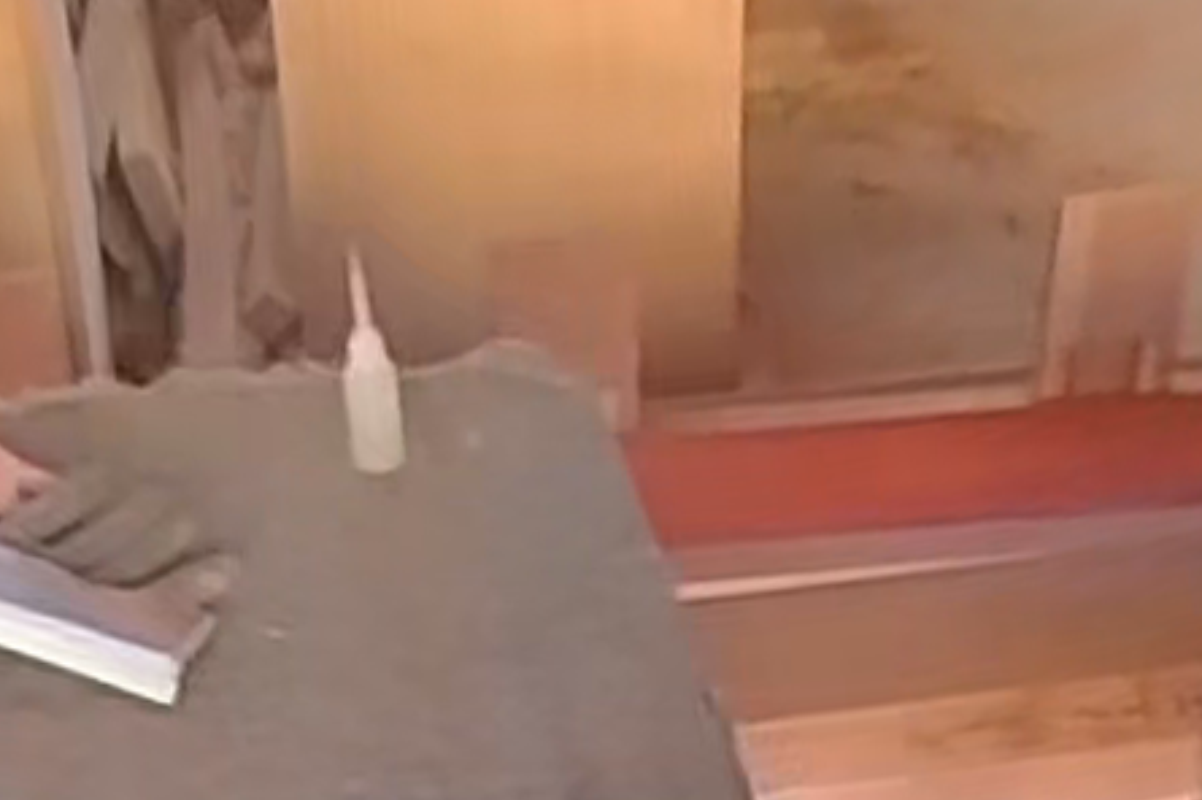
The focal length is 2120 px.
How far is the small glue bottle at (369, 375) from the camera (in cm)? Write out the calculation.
Edges: (354, 246), (381, 475)
Real size ≈ 11.3 cm
Size in pixels = √((381 − 354)² + (475 − 246)²) = 231 px
Depth = focal length × real size / size in pixels = 2120 × 11.3 / 231 = 103.7 cm
